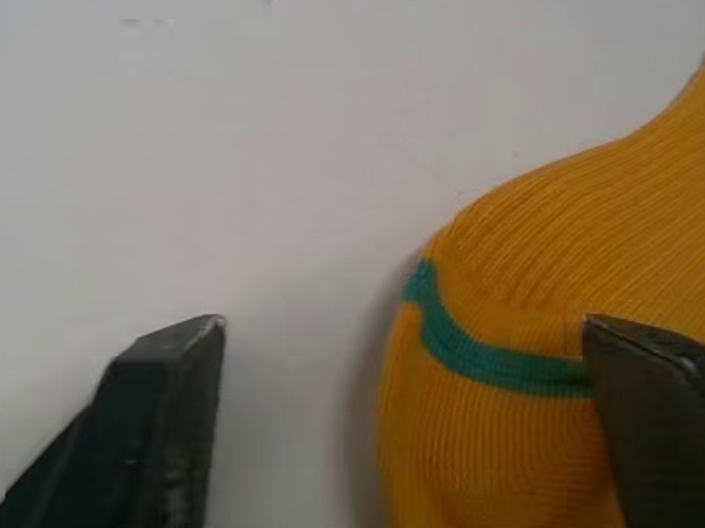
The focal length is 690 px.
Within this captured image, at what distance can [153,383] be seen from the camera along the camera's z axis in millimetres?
72

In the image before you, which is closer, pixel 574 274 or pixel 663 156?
pixel 574 274

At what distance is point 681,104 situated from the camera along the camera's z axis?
0.162 meters

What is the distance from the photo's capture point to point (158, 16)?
0.446 ft

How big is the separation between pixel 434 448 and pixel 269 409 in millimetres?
25

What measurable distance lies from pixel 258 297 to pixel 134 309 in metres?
0.019

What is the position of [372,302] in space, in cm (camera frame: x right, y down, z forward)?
(0.3, 0.7, 11.7)

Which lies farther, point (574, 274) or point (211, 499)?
point (574, 274)

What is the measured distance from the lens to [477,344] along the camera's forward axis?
0.328 ft

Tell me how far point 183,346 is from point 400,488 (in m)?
0.034

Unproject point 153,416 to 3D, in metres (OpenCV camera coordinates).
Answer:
(-0.020, 0.015, 0.068)

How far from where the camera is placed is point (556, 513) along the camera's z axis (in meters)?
0.091

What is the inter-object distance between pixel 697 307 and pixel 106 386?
100 millimetres

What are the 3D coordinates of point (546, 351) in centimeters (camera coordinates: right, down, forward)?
(2.8, 1.3, 10.1)

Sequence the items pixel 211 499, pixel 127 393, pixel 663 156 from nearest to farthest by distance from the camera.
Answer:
pixel 127 393 → pixel 211 499 → pixel 663 156

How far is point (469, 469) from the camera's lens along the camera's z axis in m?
0.090

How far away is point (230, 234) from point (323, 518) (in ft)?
0.155

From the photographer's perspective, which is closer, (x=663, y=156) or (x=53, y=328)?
(x=53, y=328)

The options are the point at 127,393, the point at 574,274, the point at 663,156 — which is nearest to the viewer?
the point at 127,393

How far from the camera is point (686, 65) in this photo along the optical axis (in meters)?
0.178

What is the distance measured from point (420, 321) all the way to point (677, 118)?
94 millimetres

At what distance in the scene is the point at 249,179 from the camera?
0.397 feet

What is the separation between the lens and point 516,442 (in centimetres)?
9.4
